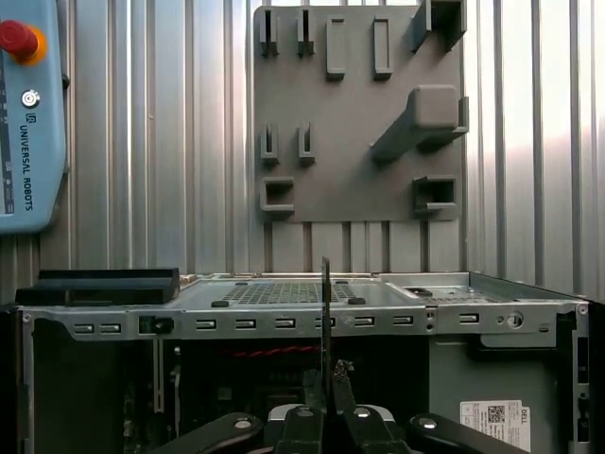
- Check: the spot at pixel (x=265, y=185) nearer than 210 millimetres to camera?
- Nope
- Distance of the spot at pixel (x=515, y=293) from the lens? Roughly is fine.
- Around 288 millimetres
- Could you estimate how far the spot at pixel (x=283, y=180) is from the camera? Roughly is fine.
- Around 336 millimetres
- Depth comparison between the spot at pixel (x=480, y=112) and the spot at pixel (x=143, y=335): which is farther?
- The spot at pixel (x=480, y=112)
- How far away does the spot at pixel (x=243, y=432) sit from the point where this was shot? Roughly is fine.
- Around 100 millimetres
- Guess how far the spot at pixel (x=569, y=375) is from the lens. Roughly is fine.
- Around 216 millimetres
